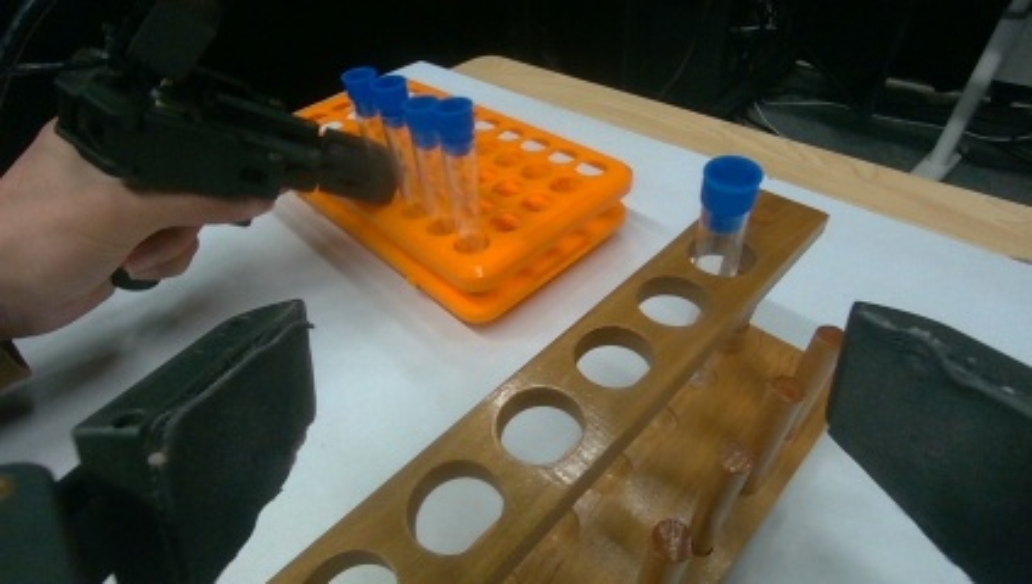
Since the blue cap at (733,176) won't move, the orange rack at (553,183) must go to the right in the image to meet it.
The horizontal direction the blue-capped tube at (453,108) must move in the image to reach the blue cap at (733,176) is right.
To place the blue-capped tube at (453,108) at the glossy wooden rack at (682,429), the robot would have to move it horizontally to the right in the image.
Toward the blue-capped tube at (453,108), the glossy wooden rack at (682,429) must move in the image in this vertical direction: up.
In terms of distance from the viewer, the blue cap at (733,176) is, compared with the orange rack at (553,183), closer.
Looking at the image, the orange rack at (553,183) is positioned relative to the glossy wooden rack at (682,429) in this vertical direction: up.
